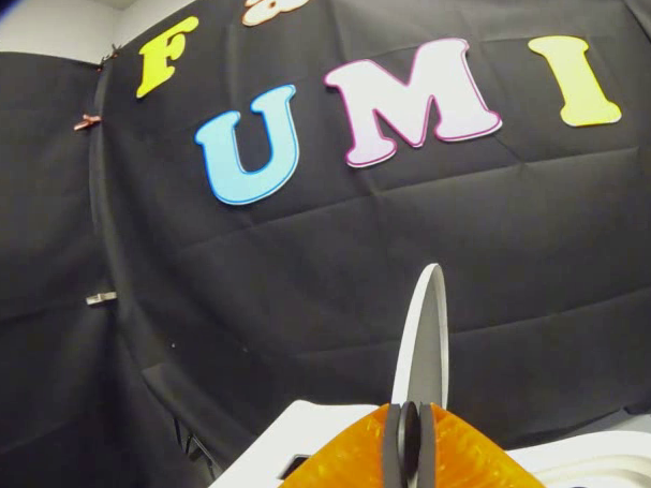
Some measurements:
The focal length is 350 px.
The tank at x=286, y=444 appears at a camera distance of 41.7 centimetres.
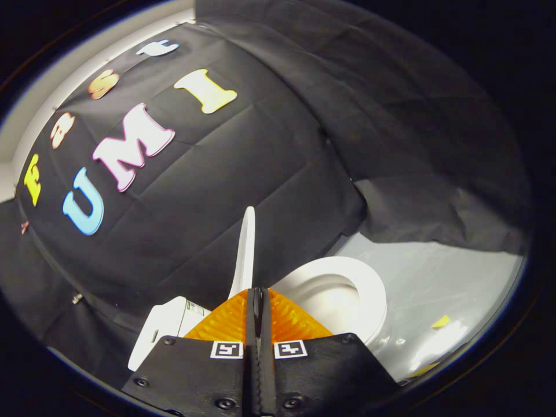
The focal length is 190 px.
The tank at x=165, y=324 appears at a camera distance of 34.5 centimetres.
